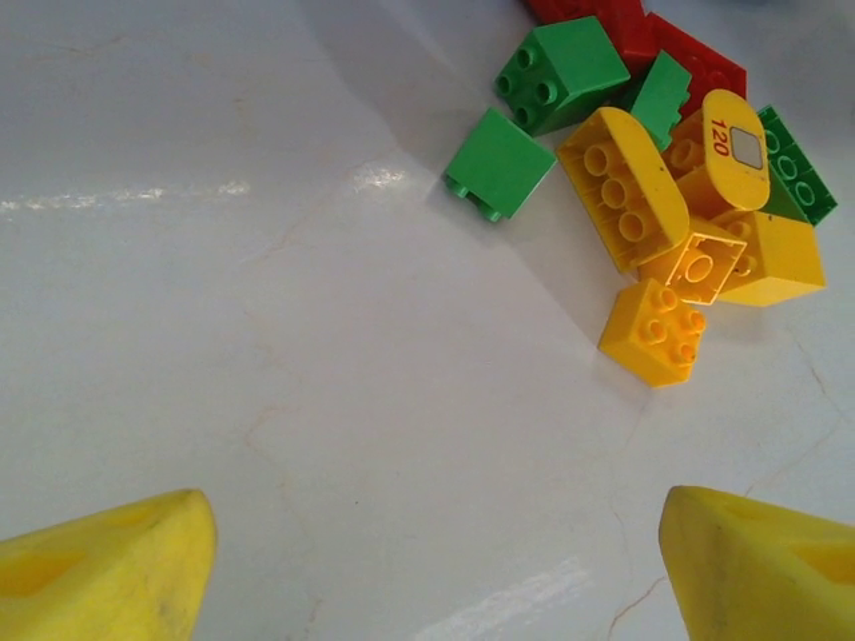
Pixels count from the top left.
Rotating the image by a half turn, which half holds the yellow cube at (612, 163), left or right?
left
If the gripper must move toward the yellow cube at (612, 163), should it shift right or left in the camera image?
right
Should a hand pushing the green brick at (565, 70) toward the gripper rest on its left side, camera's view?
no
